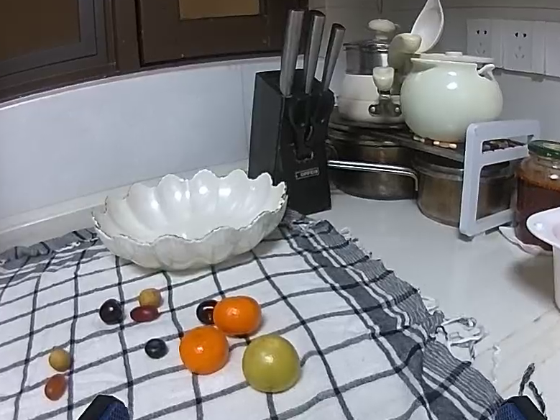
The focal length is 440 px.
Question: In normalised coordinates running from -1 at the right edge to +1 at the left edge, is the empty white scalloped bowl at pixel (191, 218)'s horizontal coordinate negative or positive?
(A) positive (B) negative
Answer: (A)

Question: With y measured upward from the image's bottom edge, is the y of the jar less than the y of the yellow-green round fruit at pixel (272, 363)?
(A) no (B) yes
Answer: (A)

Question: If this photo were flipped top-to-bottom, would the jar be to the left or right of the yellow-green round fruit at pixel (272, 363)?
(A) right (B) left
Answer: (A)

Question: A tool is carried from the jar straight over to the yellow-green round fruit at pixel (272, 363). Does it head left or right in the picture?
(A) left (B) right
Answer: (A)

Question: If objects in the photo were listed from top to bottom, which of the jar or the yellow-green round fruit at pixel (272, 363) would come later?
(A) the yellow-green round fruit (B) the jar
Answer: (A)

